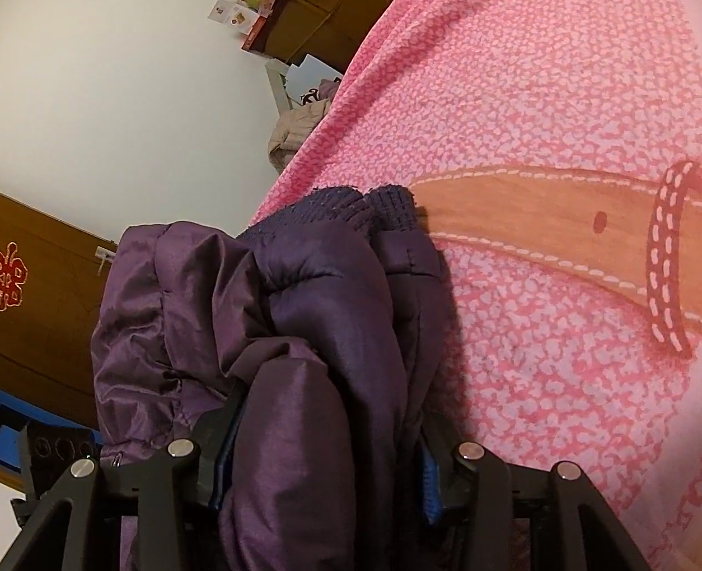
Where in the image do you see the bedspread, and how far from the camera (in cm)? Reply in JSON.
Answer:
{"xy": [544, 76], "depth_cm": 11.6}

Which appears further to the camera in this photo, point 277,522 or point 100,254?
point 100,254

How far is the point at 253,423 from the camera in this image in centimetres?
7.9

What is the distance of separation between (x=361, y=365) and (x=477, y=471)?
40 mm

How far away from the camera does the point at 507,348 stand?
106 millimetres

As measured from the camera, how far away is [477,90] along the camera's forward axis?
0.147 meters

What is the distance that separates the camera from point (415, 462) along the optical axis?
0.084 meters

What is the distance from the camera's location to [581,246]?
0.309ft

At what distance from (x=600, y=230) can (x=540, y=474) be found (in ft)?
0.248

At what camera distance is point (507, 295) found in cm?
11.2

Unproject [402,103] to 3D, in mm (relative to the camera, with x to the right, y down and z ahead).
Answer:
(33, -111, 191)

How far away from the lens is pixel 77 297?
3.530 feet

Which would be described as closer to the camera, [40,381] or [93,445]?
[93,445]

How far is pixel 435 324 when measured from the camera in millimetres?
114

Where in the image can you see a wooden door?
(13, 288)

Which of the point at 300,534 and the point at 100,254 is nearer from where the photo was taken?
the point at 300,534

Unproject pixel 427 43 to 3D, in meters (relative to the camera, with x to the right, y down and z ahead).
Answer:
(0.052, -0.153, 0.177)

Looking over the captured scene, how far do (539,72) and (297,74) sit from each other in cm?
153.9

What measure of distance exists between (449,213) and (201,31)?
5.468ft
